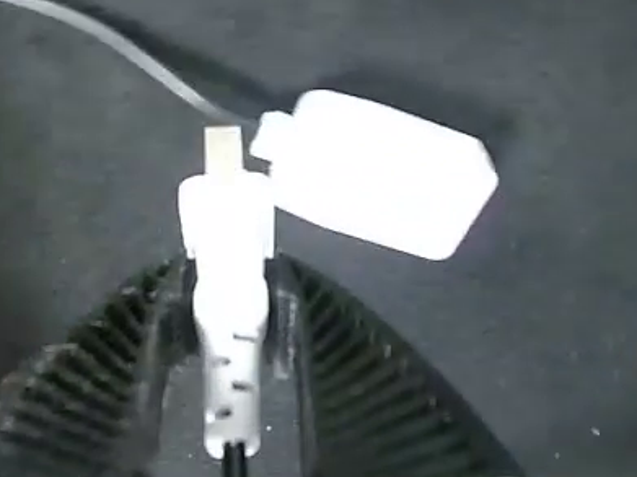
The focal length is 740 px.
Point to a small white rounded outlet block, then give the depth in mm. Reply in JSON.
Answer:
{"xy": [383, 175], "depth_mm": 178}

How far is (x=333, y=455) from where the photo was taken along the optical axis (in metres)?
0.089

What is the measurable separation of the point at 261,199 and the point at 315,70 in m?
0.072

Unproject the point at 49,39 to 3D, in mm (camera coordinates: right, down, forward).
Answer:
(-66, -49, 175)

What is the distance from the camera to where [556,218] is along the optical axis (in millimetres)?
207

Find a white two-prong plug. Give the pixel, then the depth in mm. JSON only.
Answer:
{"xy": [225, 222], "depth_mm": 116}

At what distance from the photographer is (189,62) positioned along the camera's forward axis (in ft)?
0.588

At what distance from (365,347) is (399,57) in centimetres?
9.4

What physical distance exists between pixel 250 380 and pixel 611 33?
0.120m

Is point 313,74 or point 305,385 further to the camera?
point 313,74

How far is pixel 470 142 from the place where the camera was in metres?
0.189

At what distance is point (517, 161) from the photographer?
0.196 m

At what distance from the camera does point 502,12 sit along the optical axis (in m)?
0.172

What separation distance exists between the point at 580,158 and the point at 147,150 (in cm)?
11.4

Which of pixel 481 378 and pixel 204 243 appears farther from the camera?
pixel 481 378

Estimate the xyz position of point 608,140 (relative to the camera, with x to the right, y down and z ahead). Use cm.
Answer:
(7.4, -2.5, 19.3)

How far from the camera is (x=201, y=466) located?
26.8cm

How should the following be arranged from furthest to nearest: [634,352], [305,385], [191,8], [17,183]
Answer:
[634,352] > [17,183] > [191,8] > [305,385]

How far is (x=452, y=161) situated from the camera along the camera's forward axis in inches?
7.16
